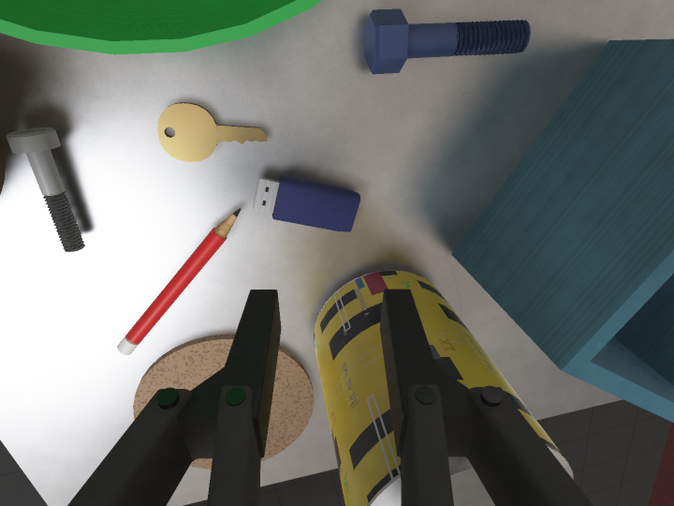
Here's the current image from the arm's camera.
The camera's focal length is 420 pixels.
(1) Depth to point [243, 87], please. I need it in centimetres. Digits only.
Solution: 16.3
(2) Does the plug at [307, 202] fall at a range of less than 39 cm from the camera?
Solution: Yes
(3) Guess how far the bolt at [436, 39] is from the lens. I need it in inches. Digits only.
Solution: 6.0
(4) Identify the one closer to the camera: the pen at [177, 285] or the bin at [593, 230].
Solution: bin
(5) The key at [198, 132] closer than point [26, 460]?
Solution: Yes
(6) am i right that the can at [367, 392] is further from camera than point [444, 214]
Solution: No
